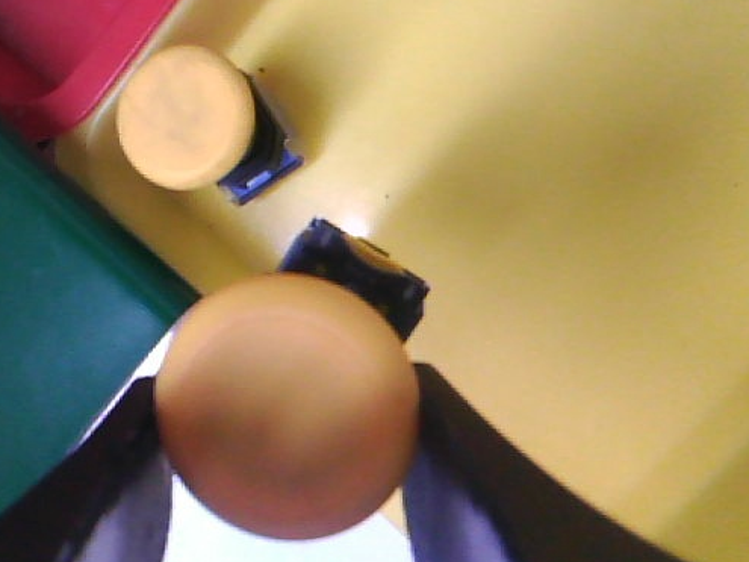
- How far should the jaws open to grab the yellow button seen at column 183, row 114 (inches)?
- Side to side, the width of the yellow button seen at column 183, row 114 is about 1.5 inches.
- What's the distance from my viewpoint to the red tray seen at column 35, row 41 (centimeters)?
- In camera coordinates, the red tray seen at column 35, row 41 has a depth of 28.7 centimeters.
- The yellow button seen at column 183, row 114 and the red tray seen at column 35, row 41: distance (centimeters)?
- distance from the yellow button seen at column 183, row 114 to the red tray seen at column 35, row 41 is roughly 11.9 centimeters
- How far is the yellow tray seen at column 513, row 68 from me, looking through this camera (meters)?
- The camera is separated from the yellow tray seen at column 513, row 68 by 0.252 meters.
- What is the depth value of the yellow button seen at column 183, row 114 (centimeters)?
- From the lens, the yellow button seen at column 183, row 114 is about 19.8 centimeters away.
